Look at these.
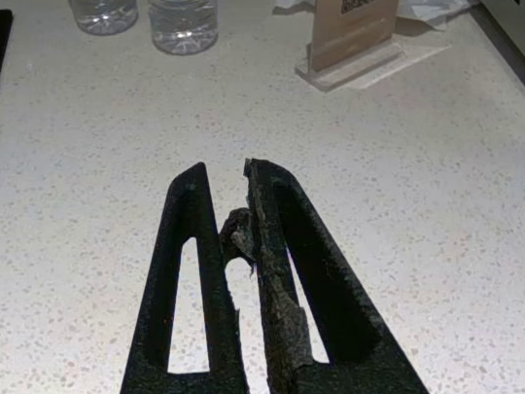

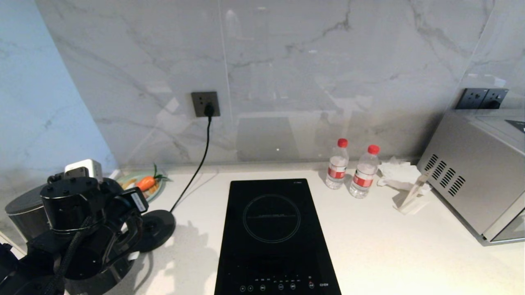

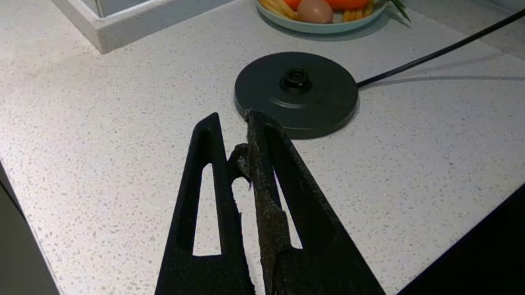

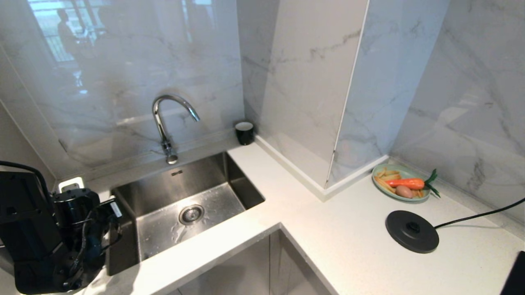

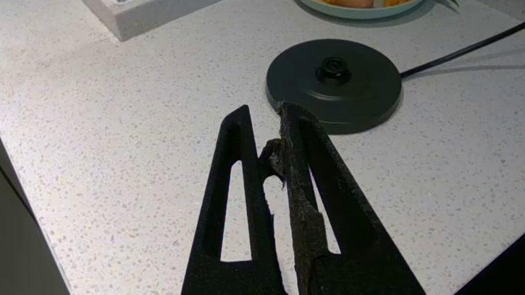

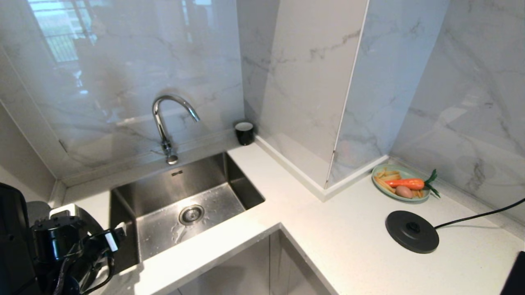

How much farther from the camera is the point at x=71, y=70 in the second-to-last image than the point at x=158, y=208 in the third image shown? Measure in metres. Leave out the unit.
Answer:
0.144
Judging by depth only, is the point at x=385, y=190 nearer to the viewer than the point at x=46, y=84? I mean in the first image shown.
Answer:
Yes.
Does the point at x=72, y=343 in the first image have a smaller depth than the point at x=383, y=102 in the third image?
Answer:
Yes.
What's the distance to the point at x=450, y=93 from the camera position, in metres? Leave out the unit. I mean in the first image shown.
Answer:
0.553
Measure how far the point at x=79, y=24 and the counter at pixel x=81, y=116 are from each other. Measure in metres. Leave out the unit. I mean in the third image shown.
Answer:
0.185
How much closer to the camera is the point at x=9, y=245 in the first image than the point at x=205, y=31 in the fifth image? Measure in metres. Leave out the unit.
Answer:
0.154
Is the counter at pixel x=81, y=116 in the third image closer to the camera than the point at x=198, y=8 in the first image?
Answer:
Yes.
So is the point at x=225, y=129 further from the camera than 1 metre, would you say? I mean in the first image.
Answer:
No.
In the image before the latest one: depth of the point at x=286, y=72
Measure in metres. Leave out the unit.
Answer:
0.495
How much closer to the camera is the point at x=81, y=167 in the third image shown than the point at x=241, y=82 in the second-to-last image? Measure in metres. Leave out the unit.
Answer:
0.087
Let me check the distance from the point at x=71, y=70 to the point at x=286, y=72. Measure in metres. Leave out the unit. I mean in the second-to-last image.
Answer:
0.252
